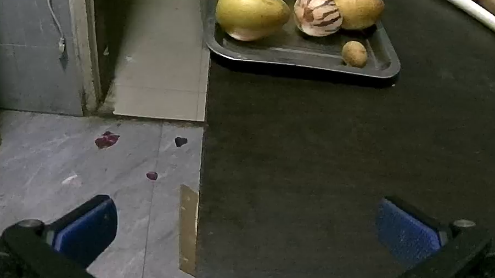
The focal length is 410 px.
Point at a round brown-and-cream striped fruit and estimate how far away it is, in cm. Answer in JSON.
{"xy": [318, 16], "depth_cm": 43.3}
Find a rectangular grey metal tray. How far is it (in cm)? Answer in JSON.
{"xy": [287, 45], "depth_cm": 44.4}
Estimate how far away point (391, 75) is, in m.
0.41
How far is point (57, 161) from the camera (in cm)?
117.9
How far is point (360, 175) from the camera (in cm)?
32.7
